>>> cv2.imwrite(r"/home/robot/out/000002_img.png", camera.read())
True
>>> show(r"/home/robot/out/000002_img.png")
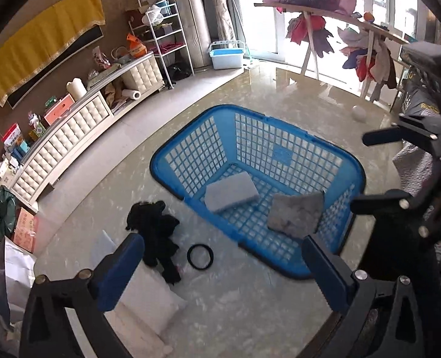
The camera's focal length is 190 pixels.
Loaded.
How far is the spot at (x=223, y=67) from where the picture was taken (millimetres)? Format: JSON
{"estimate_mm": 1605}
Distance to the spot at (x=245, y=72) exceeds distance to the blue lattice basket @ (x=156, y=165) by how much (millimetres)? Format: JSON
{"estimate_mm": 403}
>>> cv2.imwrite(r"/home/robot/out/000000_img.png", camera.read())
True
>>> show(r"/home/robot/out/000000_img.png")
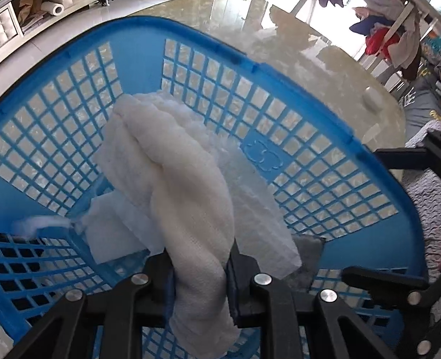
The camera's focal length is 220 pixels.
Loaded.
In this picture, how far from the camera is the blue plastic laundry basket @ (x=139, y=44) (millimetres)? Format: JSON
{"estimate_mm": 125}
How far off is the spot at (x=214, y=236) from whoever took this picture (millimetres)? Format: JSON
{"estimate_mm": 93}
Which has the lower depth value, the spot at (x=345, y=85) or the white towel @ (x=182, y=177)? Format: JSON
{"estimate": "white towel @ (x=182, y=177)"}
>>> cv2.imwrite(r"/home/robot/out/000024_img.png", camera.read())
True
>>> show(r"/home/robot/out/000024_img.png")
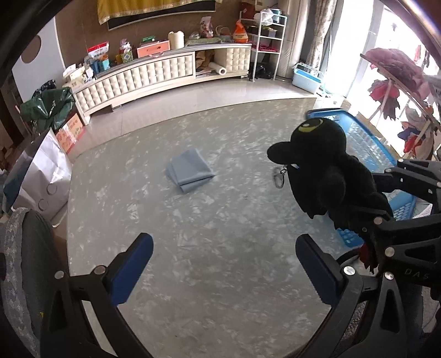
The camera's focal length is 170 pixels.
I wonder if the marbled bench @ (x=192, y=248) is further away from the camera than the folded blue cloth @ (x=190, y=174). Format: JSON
{"estimate": false}
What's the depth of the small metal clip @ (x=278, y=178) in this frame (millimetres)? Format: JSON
{"estimate_mm": 323}
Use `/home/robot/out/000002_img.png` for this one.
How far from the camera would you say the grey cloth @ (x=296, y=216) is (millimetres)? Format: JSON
{"estimate_mm": 289}
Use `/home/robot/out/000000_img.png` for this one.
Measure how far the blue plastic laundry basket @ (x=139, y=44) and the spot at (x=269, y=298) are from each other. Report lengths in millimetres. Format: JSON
{"estimate_mm": 166}
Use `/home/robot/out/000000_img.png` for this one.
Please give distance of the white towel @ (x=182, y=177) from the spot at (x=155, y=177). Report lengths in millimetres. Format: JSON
{"estimate_mm": 16}
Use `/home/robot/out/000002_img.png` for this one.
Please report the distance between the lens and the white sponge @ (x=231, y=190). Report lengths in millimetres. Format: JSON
{"estimate_mm": 335}
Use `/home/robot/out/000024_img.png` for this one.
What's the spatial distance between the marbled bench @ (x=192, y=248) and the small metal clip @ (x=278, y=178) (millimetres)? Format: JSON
{"estimate_mm": 207}
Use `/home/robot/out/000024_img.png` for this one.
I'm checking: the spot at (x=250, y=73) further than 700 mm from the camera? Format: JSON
{"estimate": true}
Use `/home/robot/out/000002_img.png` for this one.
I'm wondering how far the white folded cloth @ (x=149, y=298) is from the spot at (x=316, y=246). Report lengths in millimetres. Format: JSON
{"estimate_mm": 263}
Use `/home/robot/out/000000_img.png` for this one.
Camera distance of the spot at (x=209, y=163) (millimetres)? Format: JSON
{"estimate_mm": 104}
